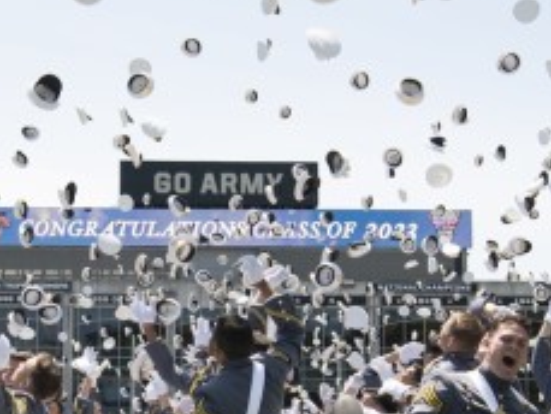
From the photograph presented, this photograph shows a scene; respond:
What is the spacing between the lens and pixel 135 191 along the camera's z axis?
77016 mm

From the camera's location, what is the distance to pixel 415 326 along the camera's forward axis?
224 ft

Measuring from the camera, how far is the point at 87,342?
234 feet

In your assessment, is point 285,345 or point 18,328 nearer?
point 285,345

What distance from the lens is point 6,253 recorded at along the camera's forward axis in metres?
72.6

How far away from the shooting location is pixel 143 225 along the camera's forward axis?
2933 inches

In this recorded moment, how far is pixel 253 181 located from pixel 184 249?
203ft

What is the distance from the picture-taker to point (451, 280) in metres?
71.9

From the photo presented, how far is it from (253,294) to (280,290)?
0.22 meters

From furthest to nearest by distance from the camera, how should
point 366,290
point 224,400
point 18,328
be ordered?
1. point 366,290
2. point 18,328
3. point 224,400

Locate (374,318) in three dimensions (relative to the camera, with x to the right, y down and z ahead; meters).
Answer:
(3.98, 4.52, 64.93)

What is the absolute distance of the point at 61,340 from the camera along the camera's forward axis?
70.3m

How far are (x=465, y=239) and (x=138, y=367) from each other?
63.2m

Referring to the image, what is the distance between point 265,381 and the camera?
8.48m

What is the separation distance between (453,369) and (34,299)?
9656mm

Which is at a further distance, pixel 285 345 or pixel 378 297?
pixel 378 297

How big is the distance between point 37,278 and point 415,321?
52.8 ft

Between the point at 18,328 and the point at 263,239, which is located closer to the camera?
the point at 18,328

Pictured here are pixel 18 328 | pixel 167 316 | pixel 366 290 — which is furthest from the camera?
pixel 366 290

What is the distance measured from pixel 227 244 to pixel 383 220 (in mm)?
8241

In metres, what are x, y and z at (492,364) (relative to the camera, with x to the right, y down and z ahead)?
(1.07, 0.78, 7.99)

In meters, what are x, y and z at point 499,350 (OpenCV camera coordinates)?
(1.11, 0.71, 8.01)

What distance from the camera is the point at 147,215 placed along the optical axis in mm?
74904
